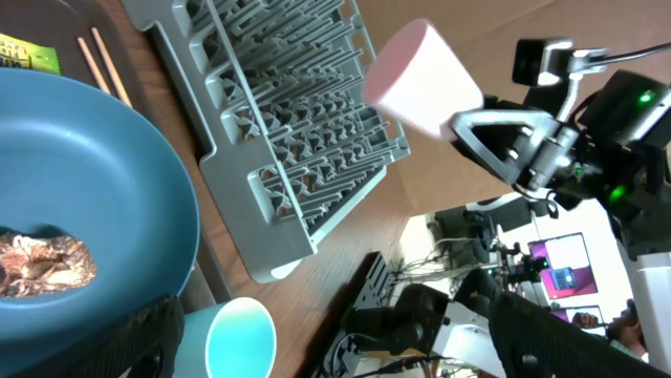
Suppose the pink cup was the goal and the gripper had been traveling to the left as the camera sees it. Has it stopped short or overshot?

Overshot

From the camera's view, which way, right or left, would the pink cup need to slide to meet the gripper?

Left

